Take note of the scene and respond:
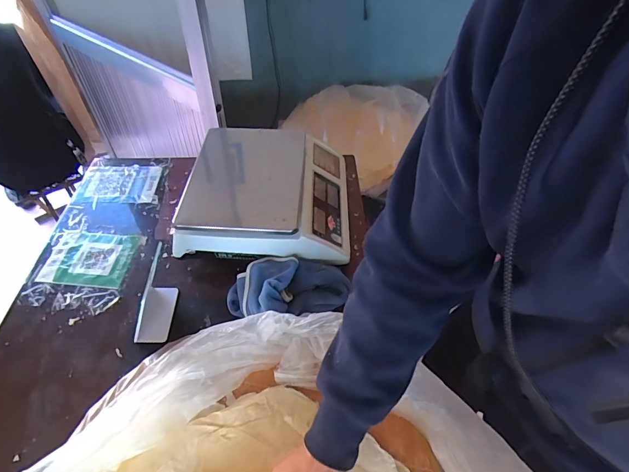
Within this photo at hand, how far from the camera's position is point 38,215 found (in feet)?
5.553

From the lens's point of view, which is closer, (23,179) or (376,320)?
(376,320)

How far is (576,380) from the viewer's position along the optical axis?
0.913 feet

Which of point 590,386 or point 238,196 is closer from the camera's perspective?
point 590,386

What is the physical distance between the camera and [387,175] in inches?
47.81

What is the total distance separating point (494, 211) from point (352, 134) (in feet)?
3.415

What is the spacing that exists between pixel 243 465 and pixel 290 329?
0.194 meters

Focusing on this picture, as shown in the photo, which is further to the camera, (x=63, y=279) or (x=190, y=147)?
(x=190, y=147)

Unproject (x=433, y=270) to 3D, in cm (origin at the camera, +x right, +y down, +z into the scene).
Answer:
(11.7, 3.5, 38.1)

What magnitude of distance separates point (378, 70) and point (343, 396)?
1.379 meters

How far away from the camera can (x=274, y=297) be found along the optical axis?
23.56 inches

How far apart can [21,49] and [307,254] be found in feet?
5.428

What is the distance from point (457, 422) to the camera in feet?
1.503

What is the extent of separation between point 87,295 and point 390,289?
1.932 feet

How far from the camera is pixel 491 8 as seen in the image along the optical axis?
0.769ft

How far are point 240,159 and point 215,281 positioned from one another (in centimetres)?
26.0

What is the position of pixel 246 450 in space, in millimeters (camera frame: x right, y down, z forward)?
(-98, 303, 518)

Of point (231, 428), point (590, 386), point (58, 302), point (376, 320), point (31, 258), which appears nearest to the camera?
point (590, 386)

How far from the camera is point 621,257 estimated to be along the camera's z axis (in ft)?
0.588

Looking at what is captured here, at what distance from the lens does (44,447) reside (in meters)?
0.509

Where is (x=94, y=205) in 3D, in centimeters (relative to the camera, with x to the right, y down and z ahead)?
(-51.3, -7.1, 82.3)

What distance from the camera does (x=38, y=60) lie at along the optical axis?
1517mm

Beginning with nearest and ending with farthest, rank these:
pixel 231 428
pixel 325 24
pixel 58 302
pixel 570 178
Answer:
pixel 570 178 < pixel 231 428 < pixel 58 302 < pixel 325 24
